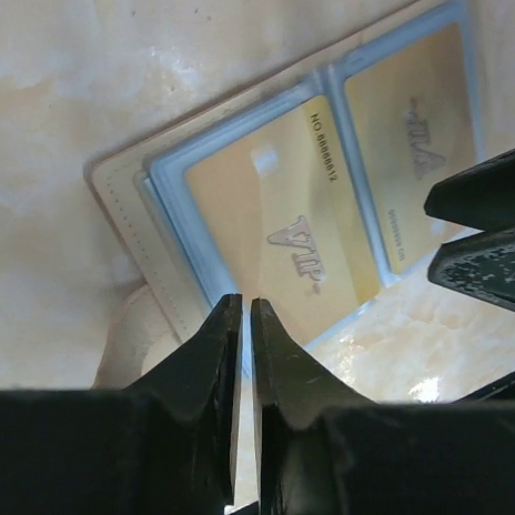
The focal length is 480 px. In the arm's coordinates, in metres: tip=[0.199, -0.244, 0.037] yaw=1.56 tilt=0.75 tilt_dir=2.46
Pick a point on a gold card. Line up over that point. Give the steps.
Gold card: at (269, 187)
Going straight down, the gripper lands at: (219, 293)
Offset right in the image ≈ 0.018 m
Offset up in the image ≈ 0.035 m
Image right, in the arm's axes = (cos(yaw), sin(yaw)) = (cos(1.56), sin(1.56)) = (0.011, 1.000)
Image up, in the arm's axes = (-sin(yaw), cos(yaw)) = (-1.000, 0.011)
Move = offset right × image right + offset up × image up = 0.018 × (0.011, 1.000) + 0.035 × (-1.000, 0.011) = (-0.035, 0.018) m
Goal = tip + move = (0.199, -0.244) + (-0.035, 0.018) = (0.164, -0.226) m
Distance to move = √((-0.035)² + 0.018²) = 0.039 m
Lined up before the move (within 0.02 m)? 0.039 ≥ 0.02, so no
